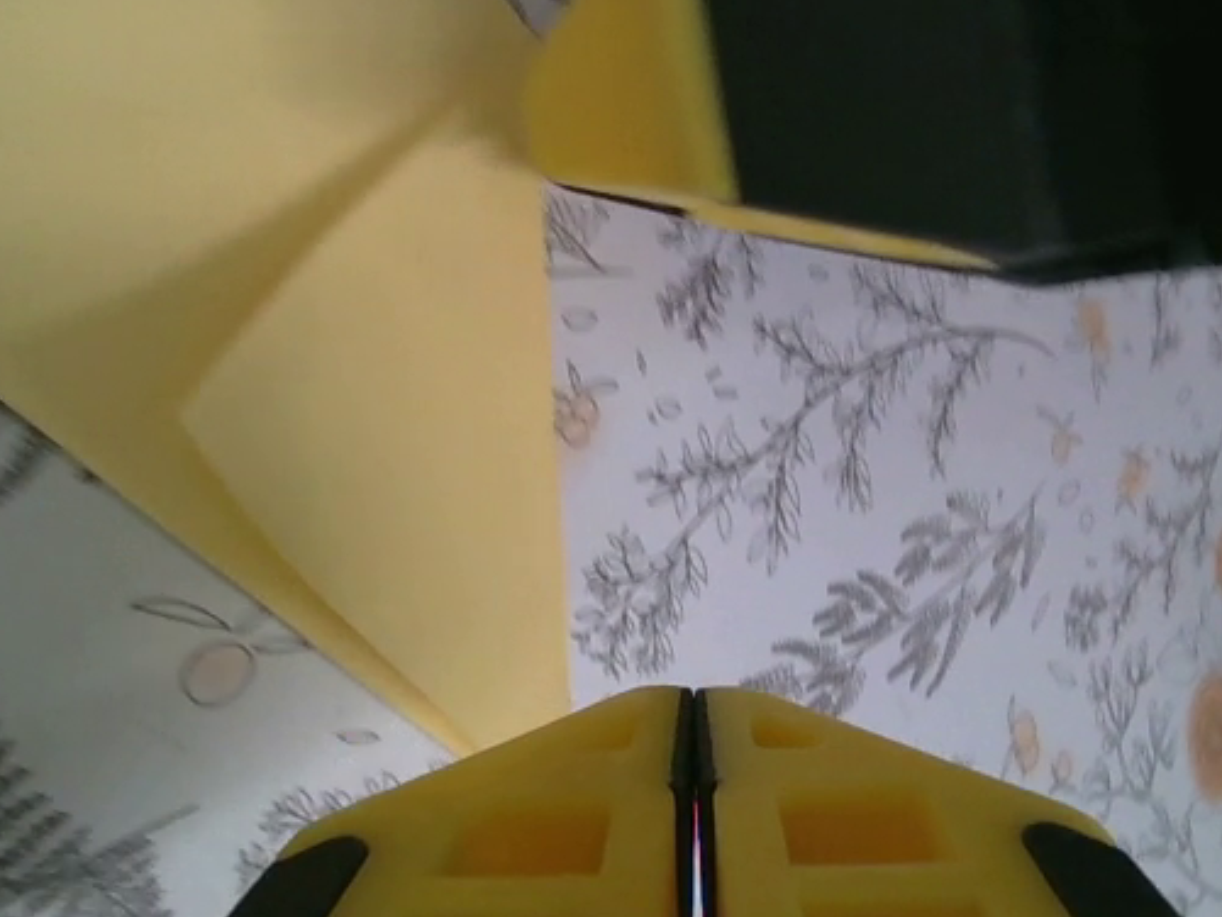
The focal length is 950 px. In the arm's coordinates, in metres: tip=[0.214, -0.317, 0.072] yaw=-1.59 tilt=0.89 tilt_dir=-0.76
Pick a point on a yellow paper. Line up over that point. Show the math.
Yellow paper: pixel (379, 410)
Going straight down, the gripper lands at: (433, 668)
Error right in the picture ≈ -0.010 m
Error up in the picture ≈ 0.037 m
Picture right, in the arm's axes = (cos(yaw), sin(yaw)) = (cos(-1.59), sin(-1.59)) = (-0.019, -1.000)
Picture up, in the arm's axes = (-sin(yaw), cos(yaw)) = (1.000, -0.019)
Move = error right · picture right + error up · picture up = -0.010 · (-0.019, -1.000) + 0.037 · (1.000, -0.019) = (0.037, 0.009) m
New position = tip + move = (0.214, -0.317) + (0.037, 0.009) = (0.251, -0.308) m
Distance to move = √(0.037² + 0.009²) = 0.038 m
Lined up before the move (within 0.02 m)? 0.038 ≥ 0.02, so no
